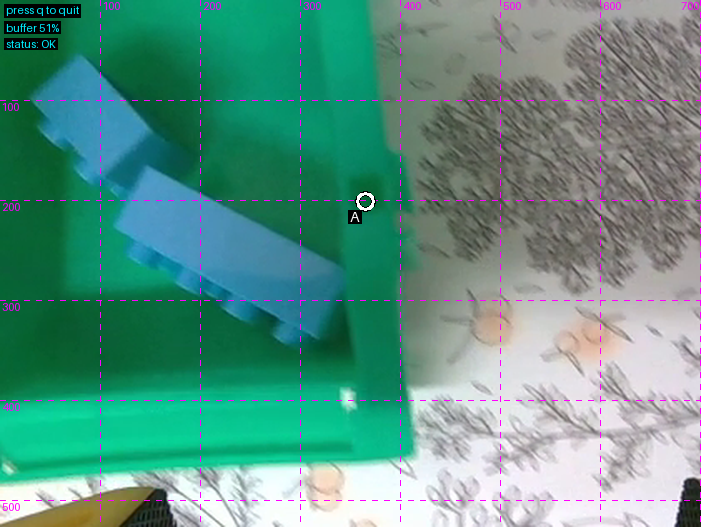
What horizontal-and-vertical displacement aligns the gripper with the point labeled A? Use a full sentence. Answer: The planar move that aligns the end effector with the point labeled A is 0.011 m left and 0.031 m up.
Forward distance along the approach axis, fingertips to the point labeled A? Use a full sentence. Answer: The axial distance from the jaws to the point labeled A is 0.048 m.
